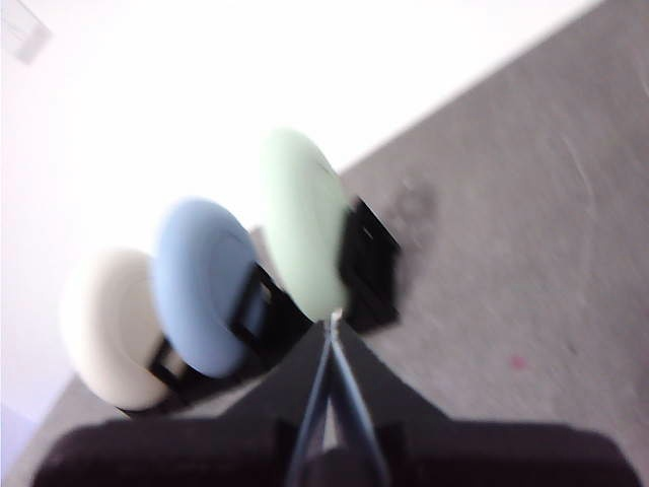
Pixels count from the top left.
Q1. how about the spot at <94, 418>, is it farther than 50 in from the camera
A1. nope

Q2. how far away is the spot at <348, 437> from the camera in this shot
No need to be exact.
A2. 0.10 m

